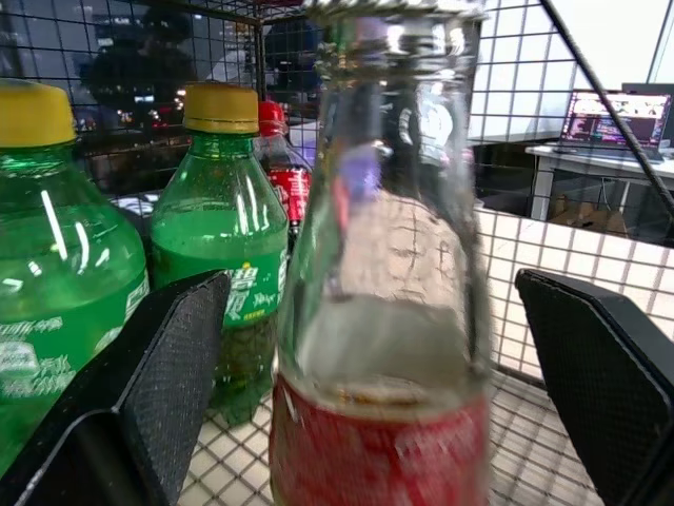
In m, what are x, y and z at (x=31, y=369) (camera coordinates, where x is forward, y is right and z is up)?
(0.133, -0.099, -0.037)

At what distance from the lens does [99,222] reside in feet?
0.476

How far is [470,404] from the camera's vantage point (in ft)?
0.256

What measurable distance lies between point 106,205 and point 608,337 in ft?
0.525

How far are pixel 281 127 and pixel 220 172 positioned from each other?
13.1 centimetres

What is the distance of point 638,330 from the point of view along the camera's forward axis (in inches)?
2.65

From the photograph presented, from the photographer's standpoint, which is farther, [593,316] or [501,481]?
[501,481]

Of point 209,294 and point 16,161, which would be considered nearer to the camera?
point 209,294

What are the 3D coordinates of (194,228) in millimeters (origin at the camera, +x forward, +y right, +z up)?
(173, -59, 11)

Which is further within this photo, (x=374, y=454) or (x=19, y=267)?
(x=19, y=267)

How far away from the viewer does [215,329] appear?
0.093 m

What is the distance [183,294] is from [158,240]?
0.112m

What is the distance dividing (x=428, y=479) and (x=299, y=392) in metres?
0.030

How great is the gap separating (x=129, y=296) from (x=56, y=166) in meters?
0.049

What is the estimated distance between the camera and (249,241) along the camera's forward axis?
0.179 m

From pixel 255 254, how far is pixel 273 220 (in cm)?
2.0

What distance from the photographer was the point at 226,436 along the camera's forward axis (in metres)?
0.210

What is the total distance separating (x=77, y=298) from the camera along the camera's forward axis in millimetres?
134

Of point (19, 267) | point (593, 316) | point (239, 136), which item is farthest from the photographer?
point (239, 136)

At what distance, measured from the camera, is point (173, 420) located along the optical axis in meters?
0.068

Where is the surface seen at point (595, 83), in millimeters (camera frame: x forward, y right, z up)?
(179, 112, 74)

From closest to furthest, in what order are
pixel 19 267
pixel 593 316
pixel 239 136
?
pixel 593 316
pixel 19 267
pixel 239 136

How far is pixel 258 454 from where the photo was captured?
0.200 meters
